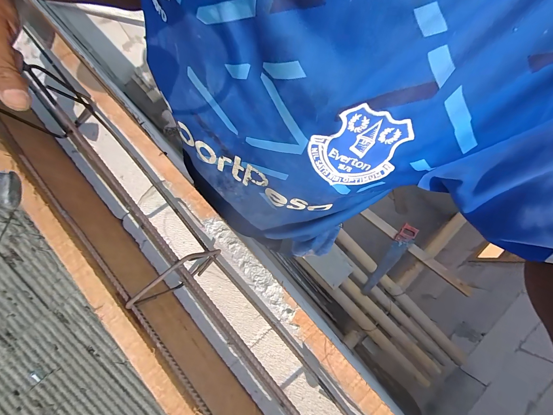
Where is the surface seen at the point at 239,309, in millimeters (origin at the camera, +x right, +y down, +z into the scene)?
(-50, 138, 325)

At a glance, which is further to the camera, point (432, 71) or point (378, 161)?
point (378, 161)

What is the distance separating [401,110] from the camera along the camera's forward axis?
15.5cm

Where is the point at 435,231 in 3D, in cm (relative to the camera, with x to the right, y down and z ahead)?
(101.0, 15.4, 151.6)

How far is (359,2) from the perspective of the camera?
0.123 meters

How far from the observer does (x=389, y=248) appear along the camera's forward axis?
1433 mm

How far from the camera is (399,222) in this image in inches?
57.16

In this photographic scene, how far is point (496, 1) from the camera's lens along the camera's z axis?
118 mm

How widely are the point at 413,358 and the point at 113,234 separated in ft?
5.412

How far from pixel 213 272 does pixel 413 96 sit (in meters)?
0.300

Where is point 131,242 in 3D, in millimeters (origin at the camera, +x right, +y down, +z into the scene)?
(-203, 49, 333)

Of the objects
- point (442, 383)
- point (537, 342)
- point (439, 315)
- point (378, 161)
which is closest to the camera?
point (378, 161)

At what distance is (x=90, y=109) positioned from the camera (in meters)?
0.371

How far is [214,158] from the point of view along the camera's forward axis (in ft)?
0.917

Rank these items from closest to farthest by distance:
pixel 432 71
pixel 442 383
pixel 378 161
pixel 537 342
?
pixel 432 71
pixel 378 161
pixel 537 342
pixel 442 383

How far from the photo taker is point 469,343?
1504 mm

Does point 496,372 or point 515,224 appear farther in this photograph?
point 496,372

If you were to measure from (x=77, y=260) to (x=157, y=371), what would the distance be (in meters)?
0.128

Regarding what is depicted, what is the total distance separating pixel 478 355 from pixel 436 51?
193.2 cm

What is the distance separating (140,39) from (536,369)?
3082 mm

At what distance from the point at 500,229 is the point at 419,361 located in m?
1.492

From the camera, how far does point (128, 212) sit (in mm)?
356

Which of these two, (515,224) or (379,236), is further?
(379,236)
